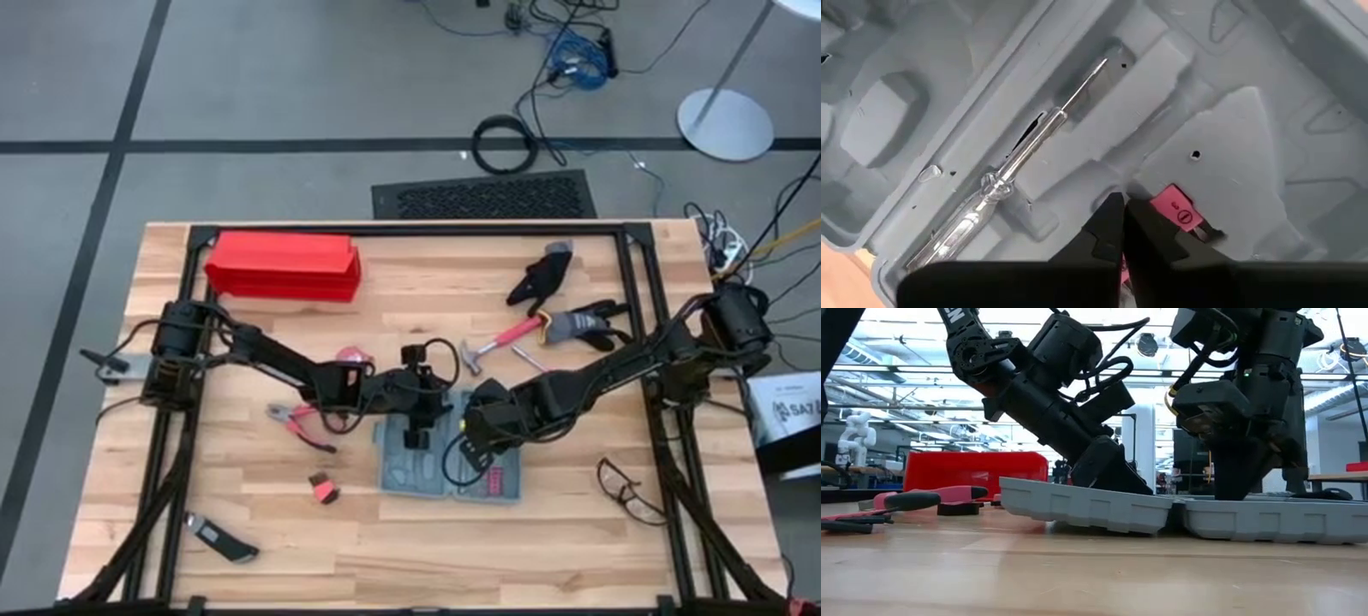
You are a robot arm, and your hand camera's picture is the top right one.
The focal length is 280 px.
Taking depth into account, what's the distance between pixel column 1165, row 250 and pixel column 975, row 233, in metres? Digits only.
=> 0.079
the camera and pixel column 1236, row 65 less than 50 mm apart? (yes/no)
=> No.
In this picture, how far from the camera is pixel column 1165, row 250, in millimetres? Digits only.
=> 63
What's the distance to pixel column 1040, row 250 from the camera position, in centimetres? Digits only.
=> 10.7
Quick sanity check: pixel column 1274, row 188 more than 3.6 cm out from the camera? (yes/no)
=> Yes.
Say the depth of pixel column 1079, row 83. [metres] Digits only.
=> 0.095
